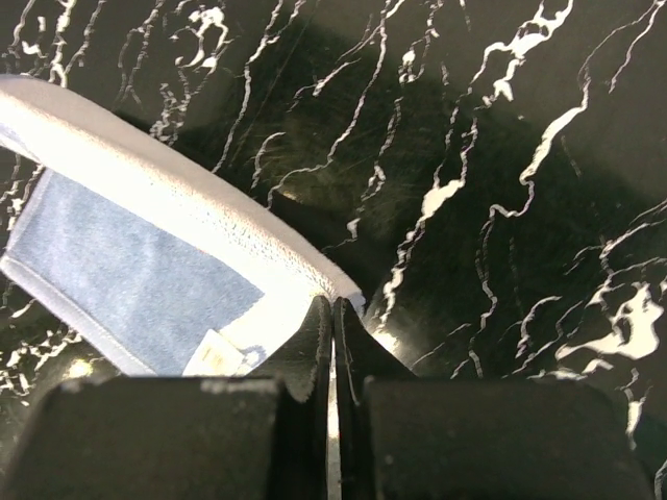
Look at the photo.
Query: How far away from the viewer does the spot at (282, 196) sit in meters?
Result: approximately 0.261 m
Query: how far away is the spot at (138, 242) from the camera in this shot
Use meters.
Result: approximately 0.286 m
Query: Along the viewing direction, how far away is the spot at (326, 146) in meters?
Result: approximately 0.253 m
Query: The spot at (123, 349) is it farther from camera than the spot at (299, 276)?
Result: yep
Query: Say how far the spot at (626, 97) is from the spot at (299, 276). Use meters.
Result: approximately 0.201 m
Query: What's the distance to the spot at (95, 17) from the camera position in meters?
Result: approximately 0.291 m
